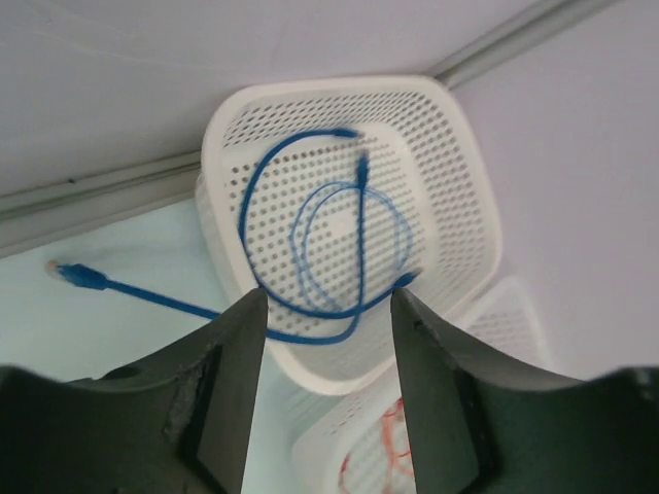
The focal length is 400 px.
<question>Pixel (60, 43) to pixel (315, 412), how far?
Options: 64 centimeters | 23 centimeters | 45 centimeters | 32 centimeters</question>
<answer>32 centimeters</answer>
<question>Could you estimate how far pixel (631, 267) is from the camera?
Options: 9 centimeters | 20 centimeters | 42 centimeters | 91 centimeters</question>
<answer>42 centimeters</answer>
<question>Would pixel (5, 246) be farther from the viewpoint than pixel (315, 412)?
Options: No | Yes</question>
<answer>No</answer>
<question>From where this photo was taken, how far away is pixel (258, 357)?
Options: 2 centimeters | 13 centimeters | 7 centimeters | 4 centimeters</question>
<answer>13 centimeters</answer>
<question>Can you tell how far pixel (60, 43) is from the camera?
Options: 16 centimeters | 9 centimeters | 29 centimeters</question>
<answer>16 centimeters</answer>
